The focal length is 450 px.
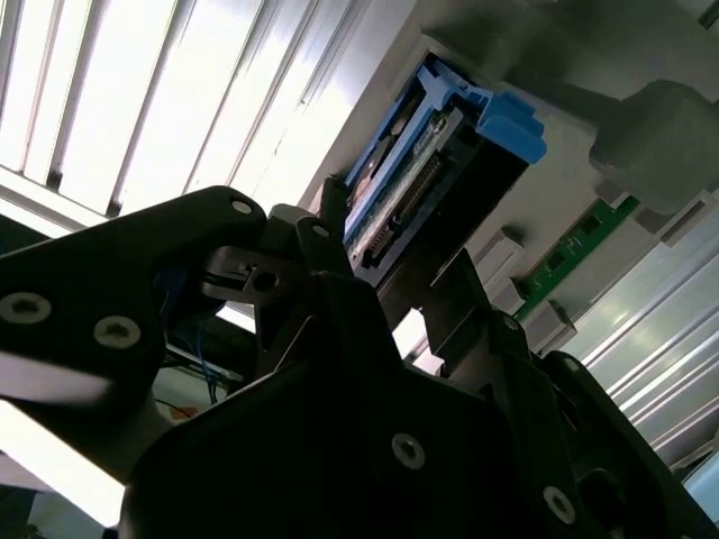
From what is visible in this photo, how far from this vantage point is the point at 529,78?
22.3cm

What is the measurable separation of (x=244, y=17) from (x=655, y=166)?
21.1 cm

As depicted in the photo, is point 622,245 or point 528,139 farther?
point 622,245

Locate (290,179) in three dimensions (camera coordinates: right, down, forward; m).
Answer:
(-0.043, -0.055, 0.280)

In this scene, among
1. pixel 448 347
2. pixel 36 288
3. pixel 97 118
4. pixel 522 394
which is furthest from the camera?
pixel 97 118

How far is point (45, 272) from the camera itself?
0.225 feet

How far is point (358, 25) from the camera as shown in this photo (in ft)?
0.771

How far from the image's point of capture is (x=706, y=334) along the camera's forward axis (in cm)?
32.7

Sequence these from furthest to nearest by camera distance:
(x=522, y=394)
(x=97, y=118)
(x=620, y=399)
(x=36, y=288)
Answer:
(x=620, y=399), (x=97, y=118), (x=522, y=394), (x=36, y=288)

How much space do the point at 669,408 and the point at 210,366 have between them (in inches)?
40.01

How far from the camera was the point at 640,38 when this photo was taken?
22.8 centimetres

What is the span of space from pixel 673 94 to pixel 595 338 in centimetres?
25.8

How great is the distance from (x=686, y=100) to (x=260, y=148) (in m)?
0.216

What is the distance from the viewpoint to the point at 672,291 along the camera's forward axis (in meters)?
0.309

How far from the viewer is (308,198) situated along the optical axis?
0.927 ft

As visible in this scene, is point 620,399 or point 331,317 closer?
point 331,317

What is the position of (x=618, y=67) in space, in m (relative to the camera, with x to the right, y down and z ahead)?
(0.139, -0.107, 0.235)

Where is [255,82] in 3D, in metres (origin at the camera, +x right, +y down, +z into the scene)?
(-0.059, -0.105, 0.252)

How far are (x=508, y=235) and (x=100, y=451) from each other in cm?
26.3

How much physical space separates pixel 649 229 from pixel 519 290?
83 mm

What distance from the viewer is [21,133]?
0.271 meters

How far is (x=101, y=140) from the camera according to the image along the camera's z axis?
272mm

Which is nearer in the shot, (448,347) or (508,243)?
(448,347)
